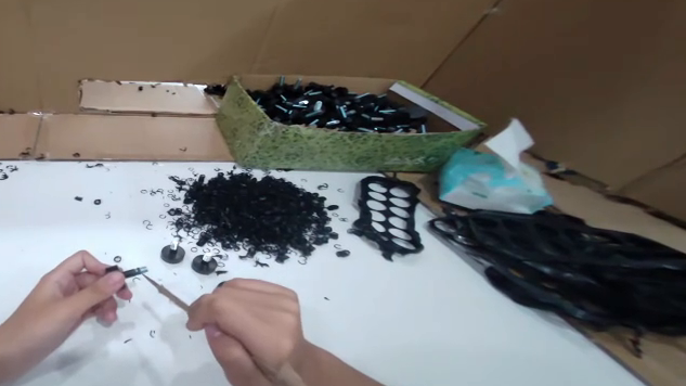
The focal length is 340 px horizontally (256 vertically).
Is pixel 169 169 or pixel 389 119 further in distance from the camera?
pixel 389 119

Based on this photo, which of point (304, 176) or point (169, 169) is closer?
point (169, 169)

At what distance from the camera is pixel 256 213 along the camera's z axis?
420 mm

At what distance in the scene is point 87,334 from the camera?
0.234 meters

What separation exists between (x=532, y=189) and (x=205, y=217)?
0.416m

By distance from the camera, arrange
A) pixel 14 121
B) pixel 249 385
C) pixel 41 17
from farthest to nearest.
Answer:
pixel 14 121 → pixel 41 17 → pixel 249 385

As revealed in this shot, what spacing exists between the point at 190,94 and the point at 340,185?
39.8 centimetres

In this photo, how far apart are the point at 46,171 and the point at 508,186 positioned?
0.595m

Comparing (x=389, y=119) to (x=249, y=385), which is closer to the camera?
(x=249, y=385)

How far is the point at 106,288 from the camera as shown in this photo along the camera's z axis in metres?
0.216

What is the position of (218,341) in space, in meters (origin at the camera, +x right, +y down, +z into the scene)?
(-0.062, 0.116, 0.202)

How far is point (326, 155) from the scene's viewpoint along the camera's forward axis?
0.553m

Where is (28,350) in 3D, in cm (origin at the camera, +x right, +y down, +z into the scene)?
(-18.0, 14.3, 16.5)

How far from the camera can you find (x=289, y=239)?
0.429m

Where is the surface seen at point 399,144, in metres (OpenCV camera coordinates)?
(0.067, -0.087, 0.580)

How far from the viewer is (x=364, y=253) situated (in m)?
0.479

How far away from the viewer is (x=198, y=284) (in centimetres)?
32.9

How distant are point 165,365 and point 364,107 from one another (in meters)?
0.531

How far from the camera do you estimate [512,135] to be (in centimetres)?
58.9

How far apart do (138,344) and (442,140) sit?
51.7 centimetres

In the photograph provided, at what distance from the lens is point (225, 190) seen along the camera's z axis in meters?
0.431

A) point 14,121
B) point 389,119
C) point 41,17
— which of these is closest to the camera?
point 41,17

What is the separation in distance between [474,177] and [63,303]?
0.535 metres
